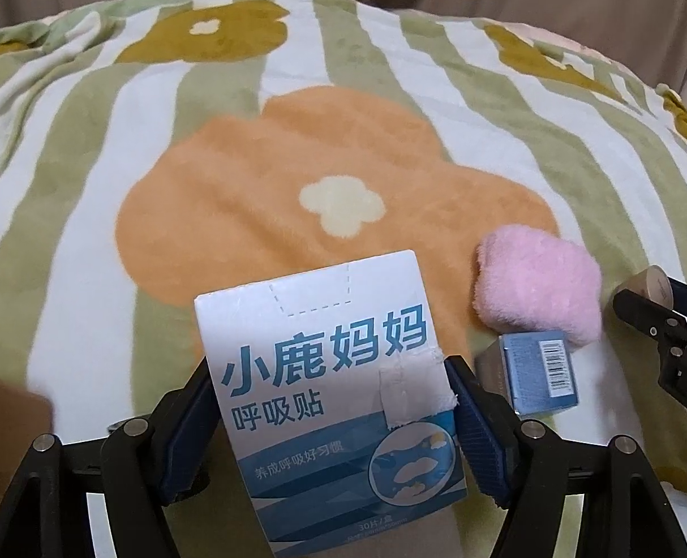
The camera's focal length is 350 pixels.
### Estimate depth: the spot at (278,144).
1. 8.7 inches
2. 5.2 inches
1. 8.7 inches

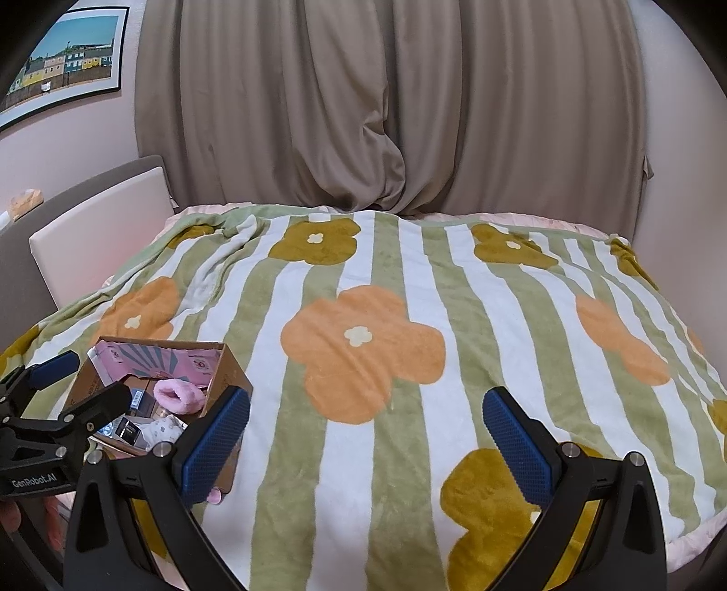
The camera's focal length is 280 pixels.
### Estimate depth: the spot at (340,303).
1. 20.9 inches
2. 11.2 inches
1. 20.9 inches

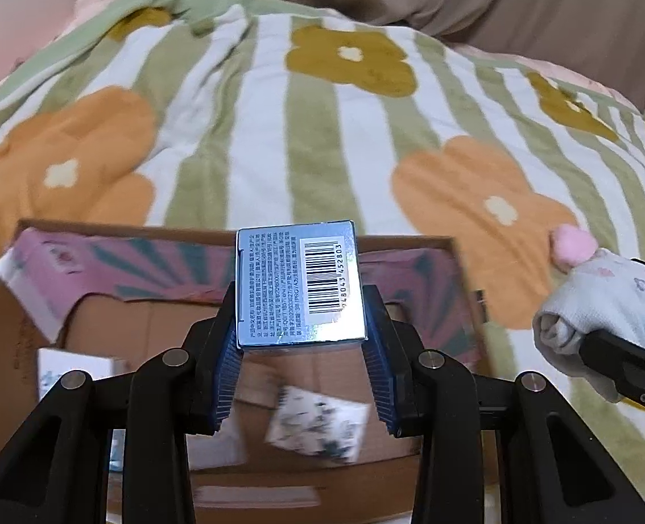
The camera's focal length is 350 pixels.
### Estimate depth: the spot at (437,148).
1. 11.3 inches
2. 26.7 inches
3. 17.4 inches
3. 17.4 inches

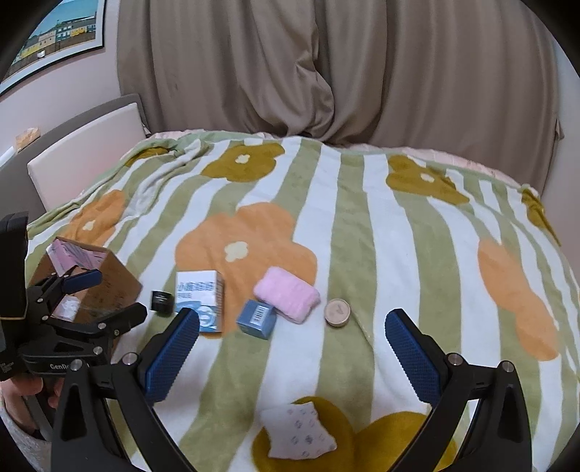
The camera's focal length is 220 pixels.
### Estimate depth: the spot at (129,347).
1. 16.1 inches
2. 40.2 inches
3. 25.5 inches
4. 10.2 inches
4. 10.2 inches

